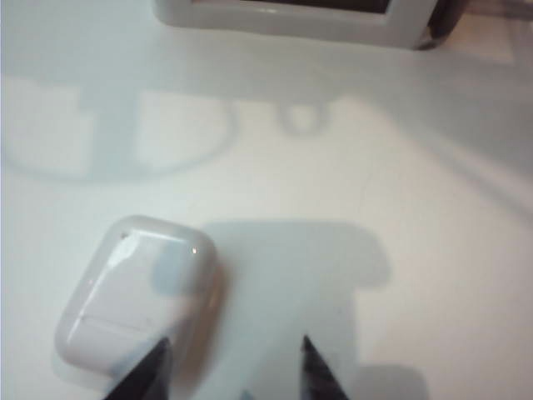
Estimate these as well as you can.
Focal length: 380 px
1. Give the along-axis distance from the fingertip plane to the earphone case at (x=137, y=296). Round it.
About 3cm.
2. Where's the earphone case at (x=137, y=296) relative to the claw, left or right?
The earphone case at (x=137, y=296)? left.
